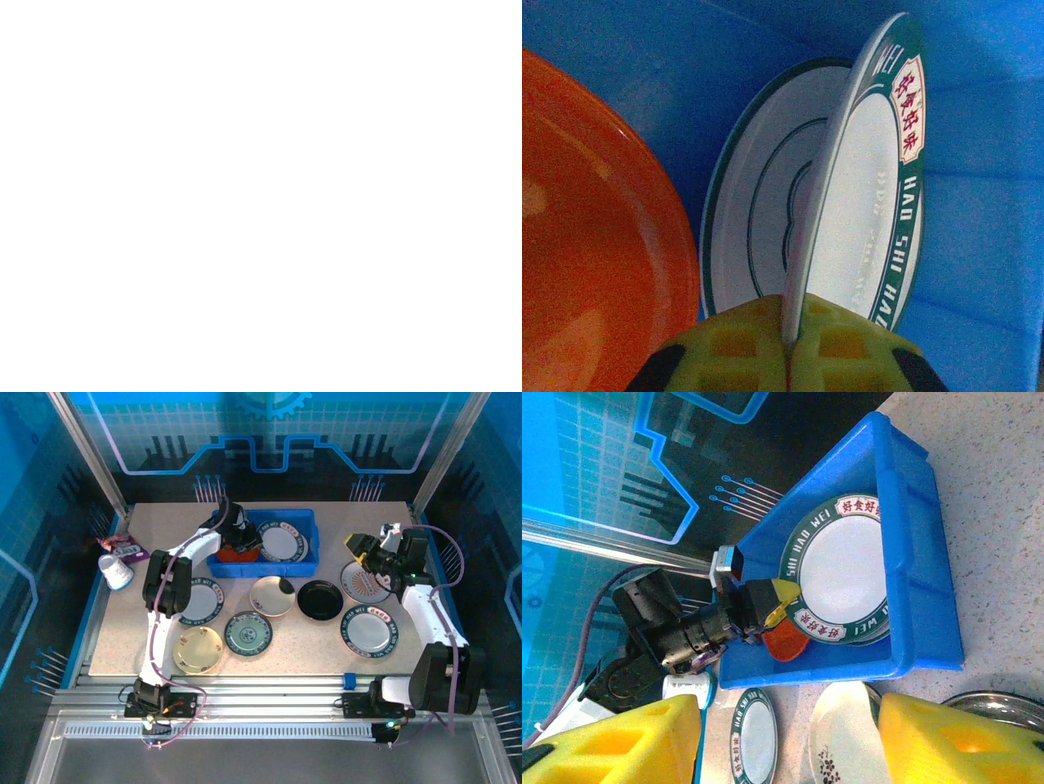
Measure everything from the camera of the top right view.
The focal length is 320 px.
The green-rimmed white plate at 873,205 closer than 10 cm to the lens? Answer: no
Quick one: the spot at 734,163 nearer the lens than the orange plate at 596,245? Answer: no
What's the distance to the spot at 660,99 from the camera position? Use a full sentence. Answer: Looking through the camera, the spot at 660,99 is about 11.5 cm away.
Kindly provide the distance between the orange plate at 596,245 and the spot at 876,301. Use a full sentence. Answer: distance from the orange plate at 596,245 to the spot at 876,301 is roughly 16.0 cm
